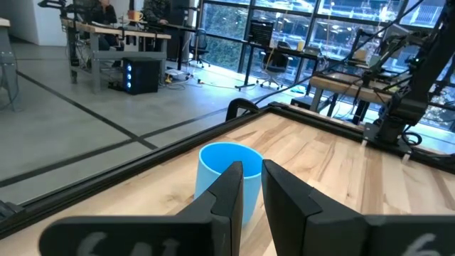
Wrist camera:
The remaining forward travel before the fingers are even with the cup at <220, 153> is 19.9 centimeters.
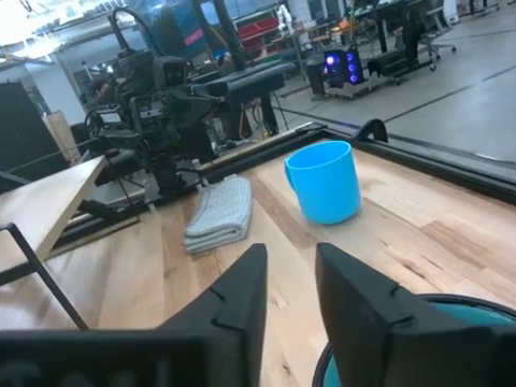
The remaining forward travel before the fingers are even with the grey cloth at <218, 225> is 36.5 centimeters.
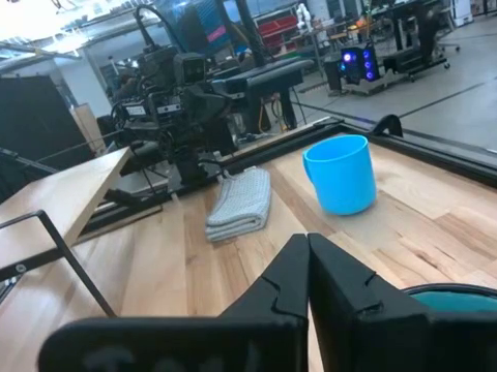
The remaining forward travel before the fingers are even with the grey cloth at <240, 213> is 36.8 centimeters.
